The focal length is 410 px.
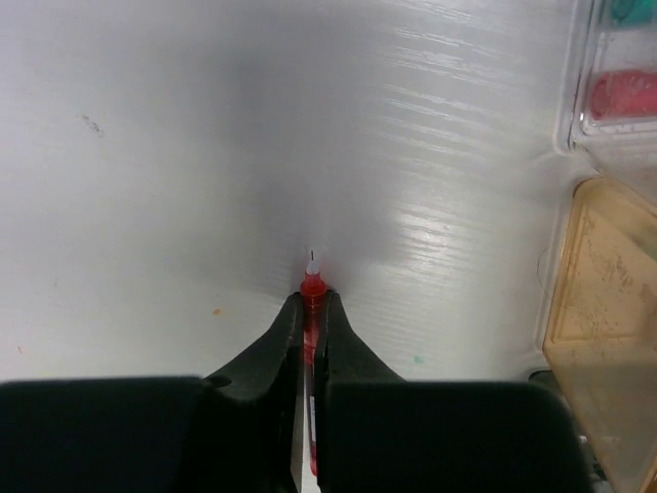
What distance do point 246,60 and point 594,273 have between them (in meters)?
0.13

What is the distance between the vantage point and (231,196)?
13.5cm

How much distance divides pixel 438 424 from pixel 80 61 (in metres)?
0.14

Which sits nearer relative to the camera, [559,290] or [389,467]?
[389,467]

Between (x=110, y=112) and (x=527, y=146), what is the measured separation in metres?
0.13

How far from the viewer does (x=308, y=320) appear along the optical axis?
0.374ft

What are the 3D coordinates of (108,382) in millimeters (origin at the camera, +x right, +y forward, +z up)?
(-19, 34, -11)

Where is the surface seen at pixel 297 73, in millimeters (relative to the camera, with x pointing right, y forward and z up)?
(-9, 114, 50)

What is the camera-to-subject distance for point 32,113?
124 millimetres

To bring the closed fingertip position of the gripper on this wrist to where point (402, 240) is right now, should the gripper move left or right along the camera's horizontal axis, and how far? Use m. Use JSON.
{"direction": "right", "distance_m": 0.030}

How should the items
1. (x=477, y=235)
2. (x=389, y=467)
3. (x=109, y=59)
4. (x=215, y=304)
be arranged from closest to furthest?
(x=389, y=467), (x=109, y=59), (x=477, y=235), (x=215, y=304)

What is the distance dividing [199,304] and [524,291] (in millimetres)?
123

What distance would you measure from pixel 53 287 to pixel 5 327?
0.04 meters

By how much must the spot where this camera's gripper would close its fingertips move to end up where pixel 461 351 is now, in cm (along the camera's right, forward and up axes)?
(5.8, 1.5, -2.2)

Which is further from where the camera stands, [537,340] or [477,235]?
[537,340]

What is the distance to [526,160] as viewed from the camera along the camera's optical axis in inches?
4.86

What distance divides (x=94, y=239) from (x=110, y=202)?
0.02 m

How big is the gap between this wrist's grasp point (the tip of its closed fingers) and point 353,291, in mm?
14

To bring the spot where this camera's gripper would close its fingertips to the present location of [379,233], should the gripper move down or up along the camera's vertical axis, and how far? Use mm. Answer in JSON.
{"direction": "up", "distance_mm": 25}

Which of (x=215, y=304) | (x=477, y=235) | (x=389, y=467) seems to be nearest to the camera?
(x=389, y=467)

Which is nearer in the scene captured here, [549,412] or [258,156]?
[549,412]

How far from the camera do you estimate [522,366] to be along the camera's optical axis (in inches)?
6.61

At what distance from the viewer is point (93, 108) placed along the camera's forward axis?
122mm

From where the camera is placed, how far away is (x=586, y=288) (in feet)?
0.44

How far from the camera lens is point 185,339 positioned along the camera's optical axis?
6.65 inches

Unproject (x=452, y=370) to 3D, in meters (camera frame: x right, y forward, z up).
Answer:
(0.051, 0.170, -0.051)

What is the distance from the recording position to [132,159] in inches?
5.11
